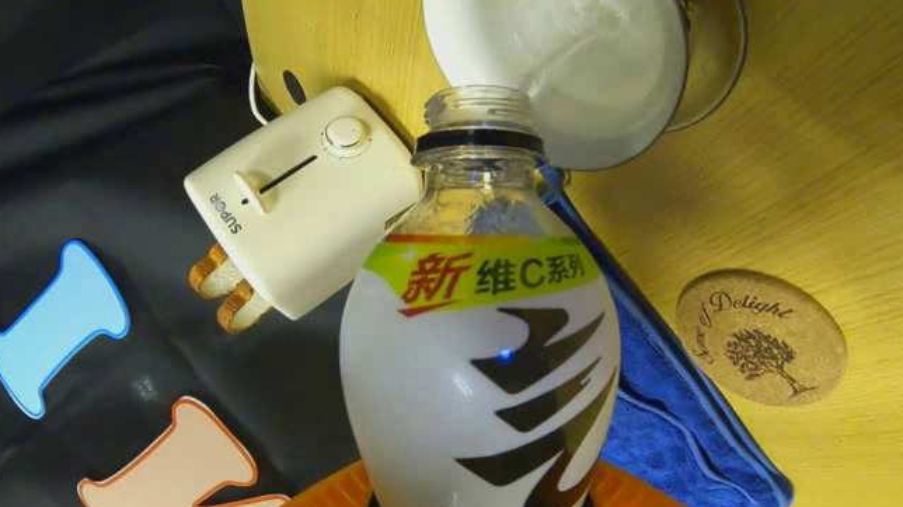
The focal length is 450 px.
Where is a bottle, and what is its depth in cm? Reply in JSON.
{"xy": [481, 342], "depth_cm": 7.3}
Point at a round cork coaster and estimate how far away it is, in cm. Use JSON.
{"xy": [762, 335], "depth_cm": 17.3}
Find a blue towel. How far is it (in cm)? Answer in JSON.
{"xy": [682, 444], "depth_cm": 27.8}
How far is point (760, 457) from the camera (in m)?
0.23
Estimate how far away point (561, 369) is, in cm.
7.6
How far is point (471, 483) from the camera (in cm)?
7.6
